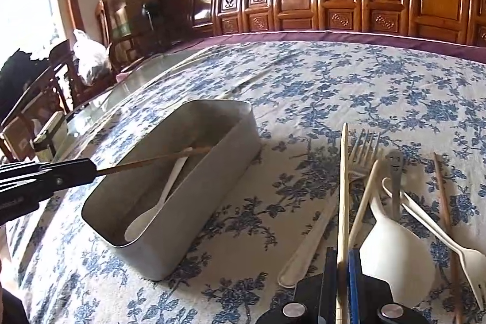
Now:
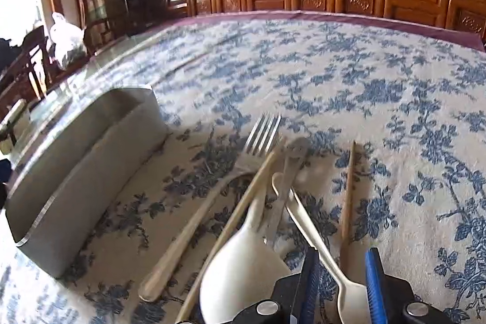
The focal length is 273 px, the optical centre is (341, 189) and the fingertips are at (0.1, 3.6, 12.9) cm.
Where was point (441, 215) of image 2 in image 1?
out of view
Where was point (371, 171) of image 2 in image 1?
[452, 175]
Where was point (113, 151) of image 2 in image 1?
[223, 157]
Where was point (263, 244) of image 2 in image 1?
[403, 229]
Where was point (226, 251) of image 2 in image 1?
[375, 235]
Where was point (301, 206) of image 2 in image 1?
[412, 201]
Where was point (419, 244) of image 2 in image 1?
out of view
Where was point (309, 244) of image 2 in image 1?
[425, 228]
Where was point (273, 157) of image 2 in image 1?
[378, 165]
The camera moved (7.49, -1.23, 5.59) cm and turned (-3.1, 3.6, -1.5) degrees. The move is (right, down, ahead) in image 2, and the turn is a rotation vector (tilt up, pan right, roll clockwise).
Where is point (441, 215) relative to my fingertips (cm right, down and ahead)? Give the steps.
In image 1: out of view, so can't triangulate
Depth by eye ≈ 19.0 cm
Right of the camera ≈ 7.3 cm
Down from the camera ≈ 1.9 cm
Offset = (right, down, depth) - fingertips = (7.3, 1.9, 19.0) - (0.1, 3.6, 12.9) = (7.2, -1.7, 6.1) cm
Between the fingers? no
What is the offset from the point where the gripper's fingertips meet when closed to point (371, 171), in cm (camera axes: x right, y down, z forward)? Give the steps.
In image 1: (452, 175)
Lens distortion: too large to triangulate
Depth by eye ≈ 21.8 cm
Right of the camera = (x - centre x) × depth / focal length = (371 - 341) × 21.8 / 273 = 2.4 cm
Down from the camera = (y - centre y) × depth / focal length = (171 - 189) × 21.8 / 273 = -1.4 cm
Offset = (right, down, depth) - fingertips = (2.4, -1.4, 21.8) - (0.1, 3.6, 12.9) = (2.3, -5.0, 8.9) cm
Between the fingers? no
